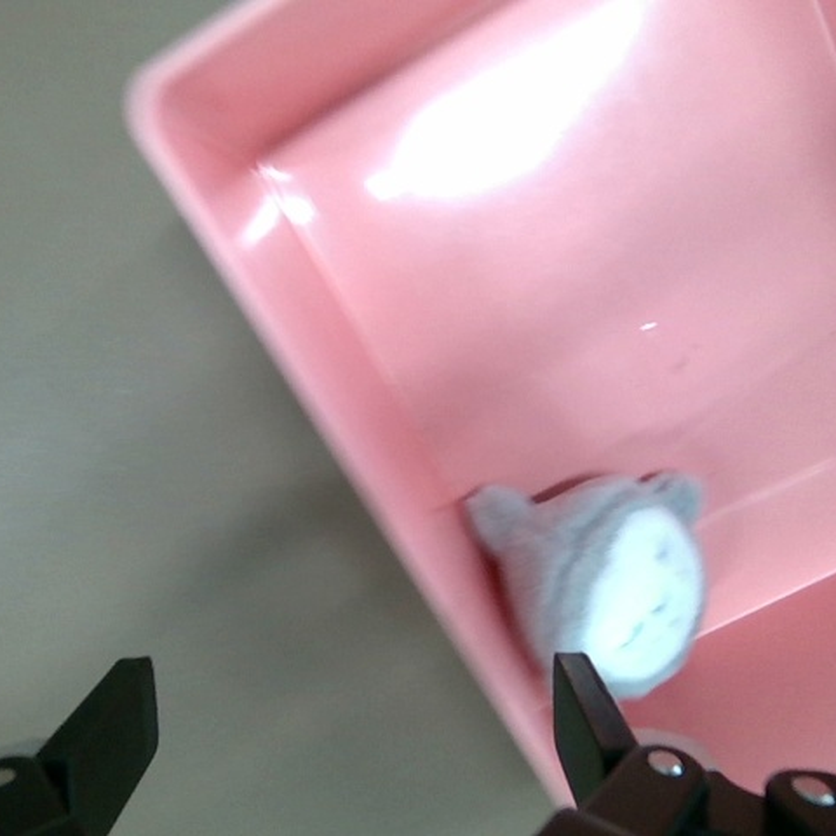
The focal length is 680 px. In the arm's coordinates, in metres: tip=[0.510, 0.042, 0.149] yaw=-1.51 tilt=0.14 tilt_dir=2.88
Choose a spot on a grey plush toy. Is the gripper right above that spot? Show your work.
Grey plush toy: pixel (601, 566)
Spot straight below the gripper: (388, 464)
Offset right in the picture: about 0.086 m
Offset up in the picture: about -0.023 m
Picture right, in the arm's axes = (cos(yaw), sin(yaw)) = (cos(-1.51), sin(-1.51)) = (0.061, -0.998)
Picture up, in the arm's axes = (-sin(yaw), cos(yaw)) = (0.998, 0.061)
Move = offset right * picture right + offset up * picture up = 0.086 * (0.061, -0.998) + (-0.023) * (0.998, 0.061) = (-0.018, -0.087) m
Goal = tip + move = (0.510, 0.042) + (-0.018, -0.087) = (0.492, -0.045) m
Distance to move = sqrt((-0.018)^2 + (-0.087)^2) = 0.089 m
Lined up (within 0.02 m)? 0.089 >= 0.02, so no
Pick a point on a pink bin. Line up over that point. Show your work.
Pink bin: pixel (537, 242)
Spot straight below the gripper: (388, 464)
Offset right in the picture: about 0.065 m
Offset up in the picture: about 0.099 m
Picture right, in the arm's axes = (cos(yaw), sin(yaw)) = (cos(-1.51), sin(-1.51)) = (0.061, -0.998)
Picture up, in the arm's axes = (-sin(yaw), cos(yaw)) = (0.998, 0.061)
Move = offset right * picture right + offset up * picture up = 0.065 * (0.061, -0.998) + 0.099 * (0.998, 0.061) = (0.103, -0.059) m
Goal = tip + move = (0.510, 0.042) + (0.103, -0.059) = (0.613, -0.017) m
Distance to move = sqrt(0.103^2 + (-0.059)^2) = 0.119 m
Lined up to begin with (within 0.02 m)? 0.119 >= 0.02, so no
